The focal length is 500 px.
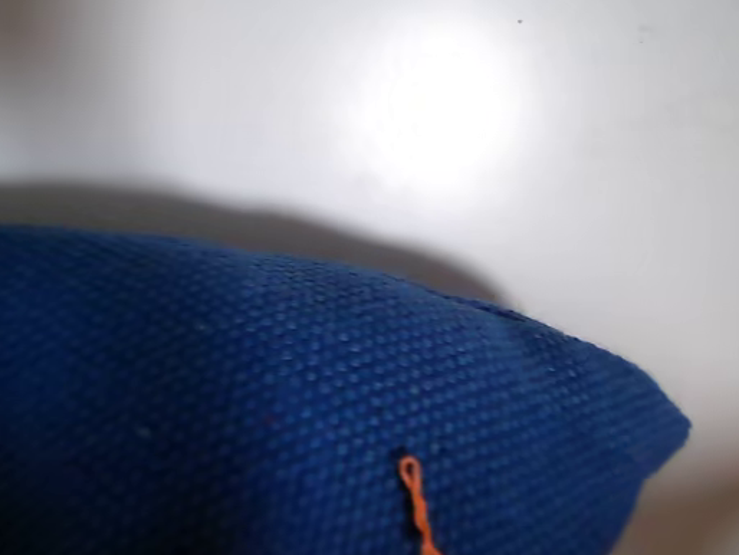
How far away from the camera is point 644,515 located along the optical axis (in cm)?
13.5

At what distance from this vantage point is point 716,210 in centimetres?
10.4

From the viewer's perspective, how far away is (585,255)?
3.87 inches

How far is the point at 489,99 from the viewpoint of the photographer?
0.250ft

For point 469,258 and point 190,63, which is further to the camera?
point 469,258

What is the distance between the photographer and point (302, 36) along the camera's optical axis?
0.208 feet

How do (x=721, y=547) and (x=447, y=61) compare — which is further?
(x=721, y=547)

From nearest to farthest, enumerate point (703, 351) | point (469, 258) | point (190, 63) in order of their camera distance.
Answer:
point (190, 63) < point (469, 258) < point (703, 351)

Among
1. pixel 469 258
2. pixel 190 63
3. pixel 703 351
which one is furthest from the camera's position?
pixel 703 351

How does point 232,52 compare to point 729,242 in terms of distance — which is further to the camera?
point 729,242

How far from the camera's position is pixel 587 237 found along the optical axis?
9.6cm

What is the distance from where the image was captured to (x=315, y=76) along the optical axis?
66 millimetres

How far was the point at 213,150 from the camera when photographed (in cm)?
6.6

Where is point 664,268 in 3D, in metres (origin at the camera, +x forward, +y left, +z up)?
(0.106, -0.060, 0.002)

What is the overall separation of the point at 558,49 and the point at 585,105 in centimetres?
1.1

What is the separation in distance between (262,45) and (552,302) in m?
0.072

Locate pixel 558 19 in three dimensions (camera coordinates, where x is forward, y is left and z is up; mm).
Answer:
(74, -27, 37)

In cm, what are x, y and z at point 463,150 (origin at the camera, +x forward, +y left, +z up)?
(7.9, -1.5, 2.0)

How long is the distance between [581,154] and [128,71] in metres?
0.070

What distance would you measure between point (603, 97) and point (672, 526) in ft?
0.390

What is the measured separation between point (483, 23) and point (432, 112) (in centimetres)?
1.3

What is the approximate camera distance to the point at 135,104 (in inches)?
2.39
